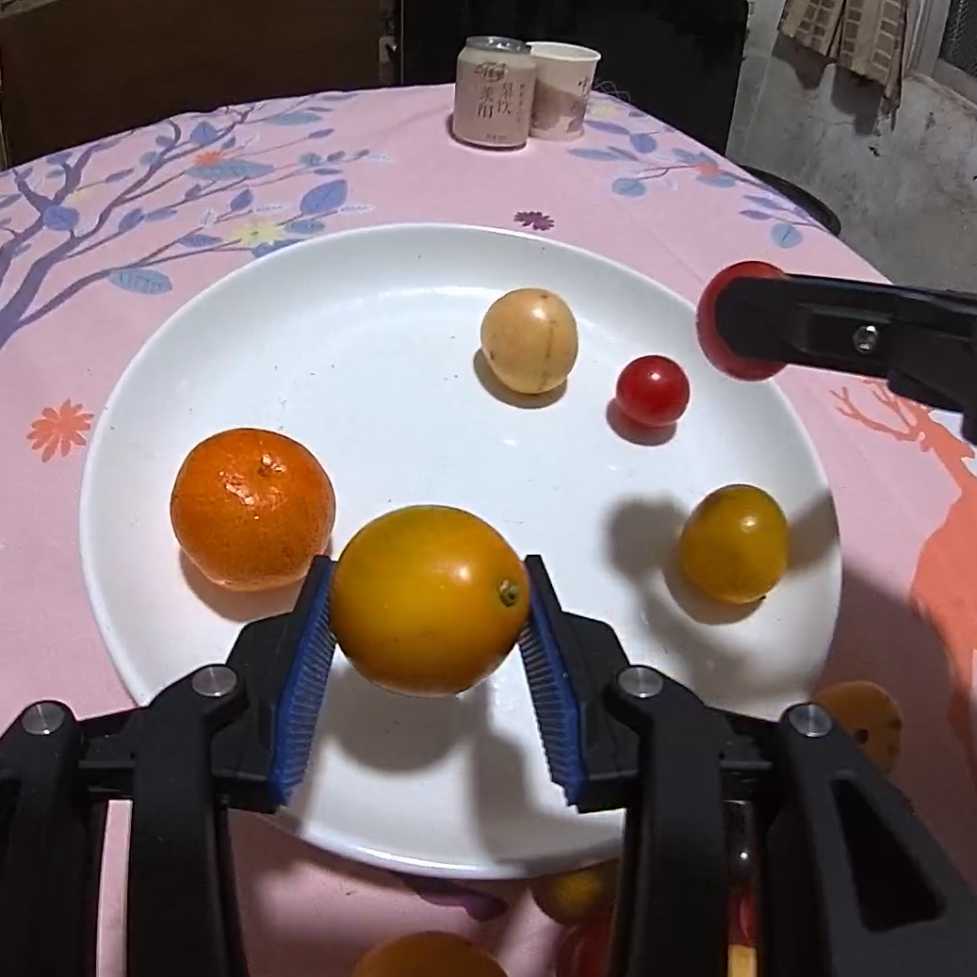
Measured point to point, the drink can at (494,90) and the white plate at (339,338) are 0.291m apart.
Measured point to point, the yellow-orange fruit at (429,599) and the small yellow fruit at (732,543) are 0.108m apart.
Measured point to point, the paper cup at (562,90) and the small red tomato at (652,390) are 0.353m apart.
Measured point to point, the orange mandarin at (252,508) and the pale yellow fruit at (527,340) are 0.120m apart.
The real width of the pale yellow fruit at (527,340) is roughly 0.039m.
